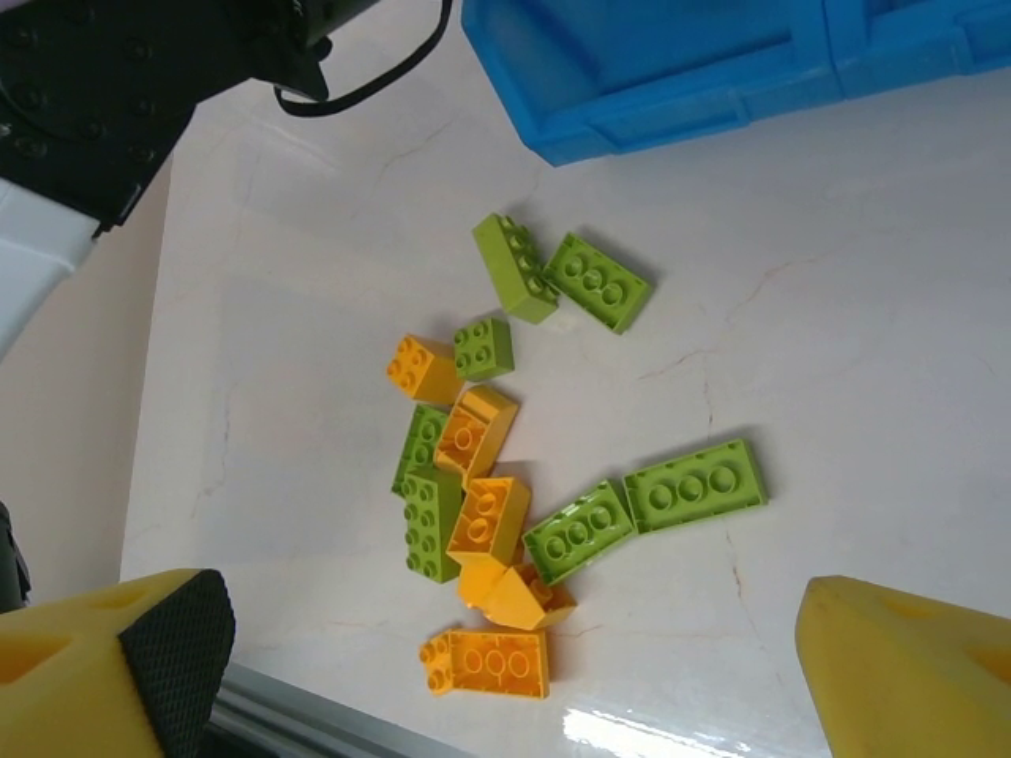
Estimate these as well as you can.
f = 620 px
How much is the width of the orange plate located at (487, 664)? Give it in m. 0.034 m
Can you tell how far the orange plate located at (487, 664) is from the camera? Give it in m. 0.343 m
